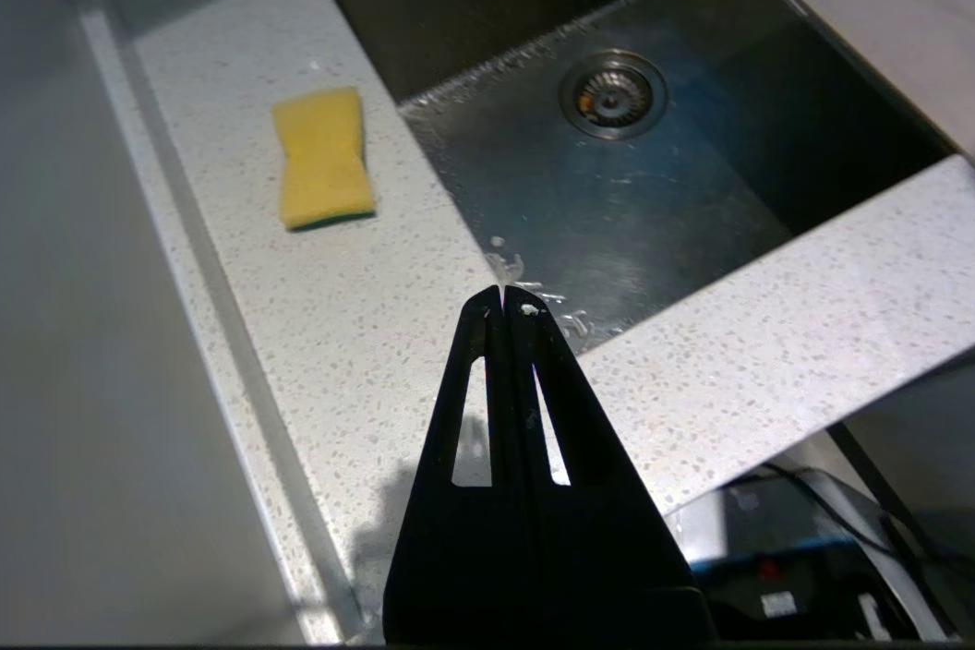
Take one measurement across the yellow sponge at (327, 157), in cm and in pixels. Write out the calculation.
Physical span ≈ 5.4 cm
Edges: (283, 164), (363, 152)
Span in the image = √((363 - 283)² + (164 - 152)²) = 81 px
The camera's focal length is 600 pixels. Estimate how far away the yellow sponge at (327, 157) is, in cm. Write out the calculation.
Depth = focal length × physical span / span in the image = 600 × 5.4 / 81 = 40.0 cm
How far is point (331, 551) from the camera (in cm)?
32.8
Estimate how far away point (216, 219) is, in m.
0.408
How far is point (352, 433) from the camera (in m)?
0.354
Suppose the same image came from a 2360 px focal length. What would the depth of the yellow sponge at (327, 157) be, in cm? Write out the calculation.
Depth = focal length × physical span / span in the image = 2360 × 5.4 / 81 = 157.3 cm
